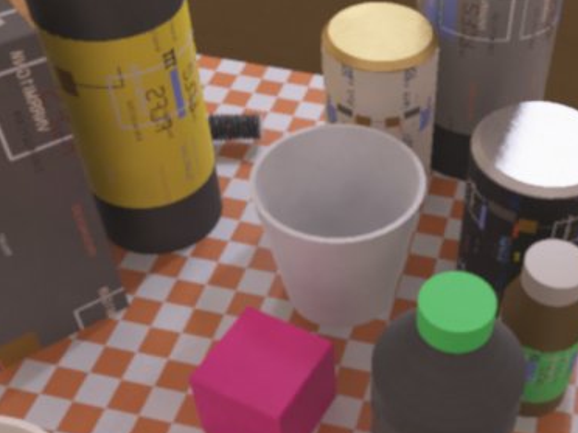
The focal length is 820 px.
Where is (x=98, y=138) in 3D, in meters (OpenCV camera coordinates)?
(-0.099, -0.041, 0.462)

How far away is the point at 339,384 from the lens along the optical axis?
0.445 m

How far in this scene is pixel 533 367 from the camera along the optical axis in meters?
0.388

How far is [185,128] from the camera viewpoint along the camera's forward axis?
47.1 cm

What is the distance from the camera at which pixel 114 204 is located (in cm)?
49.7

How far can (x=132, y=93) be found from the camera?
43.9cm

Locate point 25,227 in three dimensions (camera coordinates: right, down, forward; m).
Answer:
(-0.125, 0.006, 0.422)

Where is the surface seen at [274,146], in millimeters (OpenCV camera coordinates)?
(-7, -38, 455)

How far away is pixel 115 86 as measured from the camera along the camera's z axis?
17.12 inches

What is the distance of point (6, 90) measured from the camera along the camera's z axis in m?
0.375

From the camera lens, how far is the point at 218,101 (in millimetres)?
629

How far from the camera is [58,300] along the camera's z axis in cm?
46.1
